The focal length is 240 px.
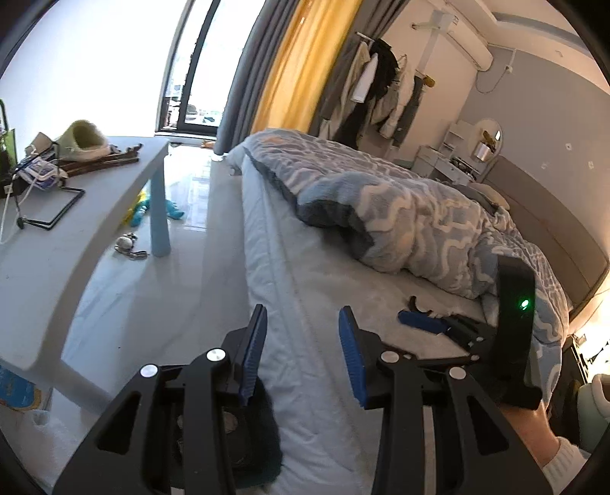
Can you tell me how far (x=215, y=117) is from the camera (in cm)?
185.6

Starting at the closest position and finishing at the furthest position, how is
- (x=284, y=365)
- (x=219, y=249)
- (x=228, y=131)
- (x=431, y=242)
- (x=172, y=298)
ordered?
(x=284, y=365)
(x=431, y=242)
(x=172, y=298)
(x=219, y=249)
(x=228, y=131)

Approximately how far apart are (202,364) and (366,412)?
22.9cm

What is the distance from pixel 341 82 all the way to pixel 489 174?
1549 millimetres

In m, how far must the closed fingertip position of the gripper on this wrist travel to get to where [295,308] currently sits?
0.213

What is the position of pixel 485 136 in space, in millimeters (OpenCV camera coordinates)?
(1931, -1230, 1688)

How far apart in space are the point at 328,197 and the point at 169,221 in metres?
0.908

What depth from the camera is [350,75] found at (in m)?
1.317

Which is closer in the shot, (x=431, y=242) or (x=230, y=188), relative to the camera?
(x=431, y=242)

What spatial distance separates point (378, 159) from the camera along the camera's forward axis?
3.747 feet

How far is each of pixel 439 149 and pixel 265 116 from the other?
198.8 centimetres

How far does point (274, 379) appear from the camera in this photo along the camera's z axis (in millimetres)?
330

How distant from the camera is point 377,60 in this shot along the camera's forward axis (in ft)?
4.081

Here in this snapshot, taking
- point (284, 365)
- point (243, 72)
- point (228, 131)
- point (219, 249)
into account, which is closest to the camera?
point (284, 365)

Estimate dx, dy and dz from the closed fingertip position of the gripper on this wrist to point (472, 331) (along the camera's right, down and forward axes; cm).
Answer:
(16.8, 4.3, 4.7)

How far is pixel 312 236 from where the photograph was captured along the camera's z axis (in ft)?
1.454

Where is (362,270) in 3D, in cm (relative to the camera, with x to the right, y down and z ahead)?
(10.8, 3.2, 41.6)

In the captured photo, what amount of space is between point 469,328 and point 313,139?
3.252ft

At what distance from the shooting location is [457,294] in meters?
0.498

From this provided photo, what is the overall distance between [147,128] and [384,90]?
1998 mm

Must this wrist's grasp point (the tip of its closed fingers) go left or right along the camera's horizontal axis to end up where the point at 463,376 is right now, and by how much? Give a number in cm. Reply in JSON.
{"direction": "right", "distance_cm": 5.4}

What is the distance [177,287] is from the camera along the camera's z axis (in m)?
0.746

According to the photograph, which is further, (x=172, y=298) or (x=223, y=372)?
(x=172, y=298)

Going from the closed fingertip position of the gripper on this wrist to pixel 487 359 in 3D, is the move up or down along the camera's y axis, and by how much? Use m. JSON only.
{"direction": "down", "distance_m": 0.047}

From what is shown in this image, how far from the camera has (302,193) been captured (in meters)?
0.453

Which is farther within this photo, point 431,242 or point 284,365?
point 431,242

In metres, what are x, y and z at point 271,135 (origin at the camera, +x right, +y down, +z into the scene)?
(-0.124, -0.465, 0.841)
